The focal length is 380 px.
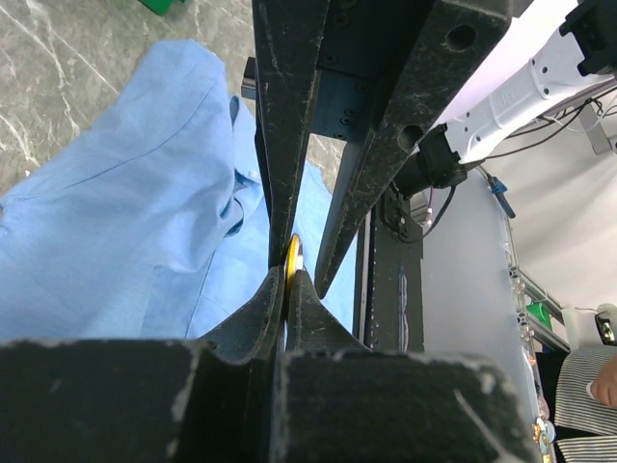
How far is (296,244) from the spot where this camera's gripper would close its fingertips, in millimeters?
14

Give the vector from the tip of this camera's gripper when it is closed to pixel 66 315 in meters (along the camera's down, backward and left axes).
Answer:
(0.029, -0.064, 0.131)

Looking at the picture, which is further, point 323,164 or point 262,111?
point 323,164

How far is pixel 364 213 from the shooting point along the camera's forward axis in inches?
5.58

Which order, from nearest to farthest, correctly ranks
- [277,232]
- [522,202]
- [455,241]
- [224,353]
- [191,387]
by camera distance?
[191,387], [224,353], [277,232], [455,241], [522,202]

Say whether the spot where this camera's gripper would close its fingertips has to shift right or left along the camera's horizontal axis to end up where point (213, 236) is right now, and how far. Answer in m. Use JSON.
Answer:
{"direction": "left", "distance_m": 0.058}

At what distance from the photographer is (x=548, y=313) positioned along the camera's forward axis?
3.245 feet

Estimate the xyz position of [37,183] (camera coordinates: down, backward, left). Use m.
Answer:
(-0.035, -0.258, 0.187)

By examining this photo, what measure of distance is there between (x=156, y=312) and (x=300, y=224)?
0.188 m

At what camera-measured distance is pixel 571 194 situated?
114.6cm

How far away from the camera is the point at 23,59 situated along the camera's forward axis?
12.18 inches

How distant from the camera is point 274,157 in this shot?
13.0cm

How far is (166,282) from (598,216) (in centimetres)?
133.5

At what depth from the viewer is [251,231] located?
1.257 feet

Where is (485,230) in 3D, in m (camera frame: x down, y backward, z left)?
(-0.010, -0.899, -0.427)

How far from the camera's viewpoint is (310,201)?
0.467 m

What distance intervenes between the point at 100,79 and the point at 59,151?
0.298ft

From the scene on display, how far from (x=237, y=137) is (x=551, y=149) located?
40.34 inches

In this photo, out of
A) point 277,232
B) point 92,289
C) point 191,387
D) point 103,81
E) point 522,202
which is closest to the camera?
point 191,387

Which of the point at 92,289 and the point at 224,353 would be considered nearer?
the point at 224,353

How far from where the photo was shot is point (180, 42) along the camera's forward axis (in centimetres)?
33.3

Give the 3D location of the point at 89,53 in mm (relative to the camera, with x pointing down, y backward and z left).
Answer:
(-170, -351, 205)

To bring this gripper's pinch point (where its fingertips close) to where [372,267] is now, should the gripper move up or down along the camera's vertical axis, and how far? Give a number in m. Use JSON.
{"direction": "down", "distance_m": 0.030}

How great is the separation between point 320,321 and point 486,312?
760 mm

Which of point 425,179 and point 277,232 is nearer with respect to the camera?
point 277,232

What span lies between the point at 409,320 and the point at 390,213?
0.556 ft

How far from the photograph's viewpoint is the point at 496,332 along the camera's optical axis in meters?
0.751
